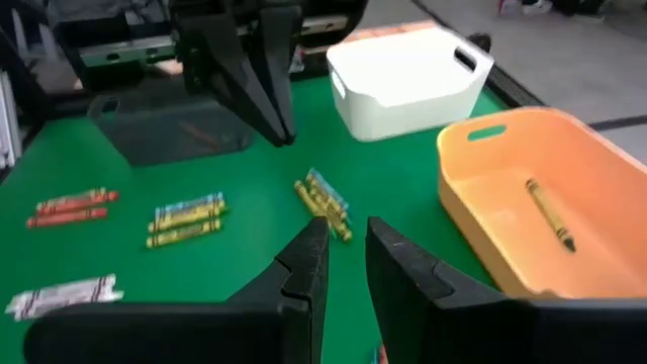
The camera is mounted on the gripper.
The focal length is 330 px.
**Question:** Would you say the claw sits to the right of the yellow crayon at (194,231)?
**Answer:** Yes.

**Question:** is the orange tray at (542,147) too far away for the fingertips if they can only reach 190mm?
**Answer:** Yes.

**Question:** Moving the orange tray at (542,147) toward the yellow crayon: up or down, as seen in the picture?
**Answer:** down

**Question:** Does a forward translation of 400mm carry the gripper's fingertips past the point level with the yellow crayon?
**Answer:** Yes.

